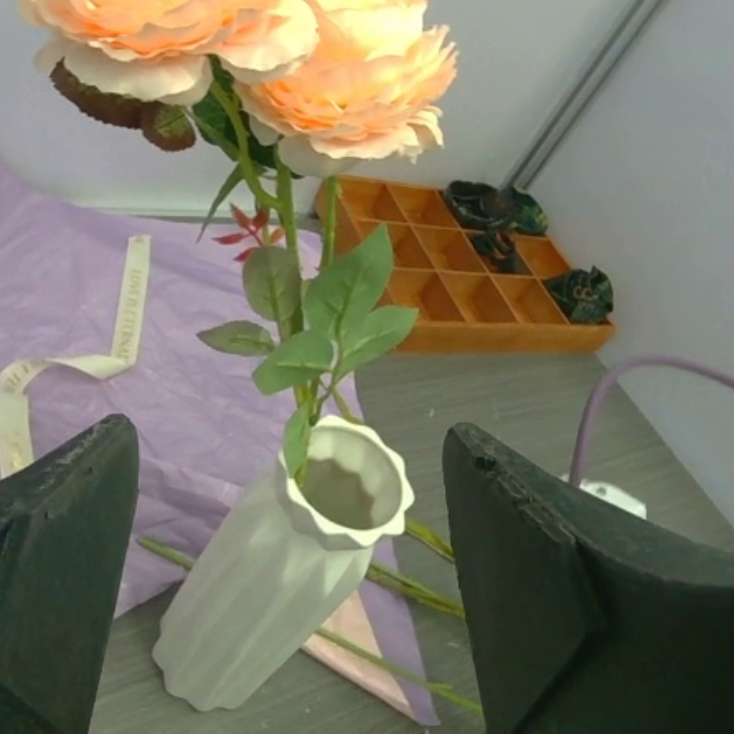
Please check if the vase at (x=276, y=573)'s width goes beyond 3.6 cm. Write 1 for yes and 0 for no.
1
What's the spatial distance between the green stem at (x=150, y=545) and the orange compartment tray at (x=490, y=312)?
about 53.2 cm
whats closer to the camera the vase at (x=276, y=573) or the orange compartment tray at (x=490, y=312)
the vase
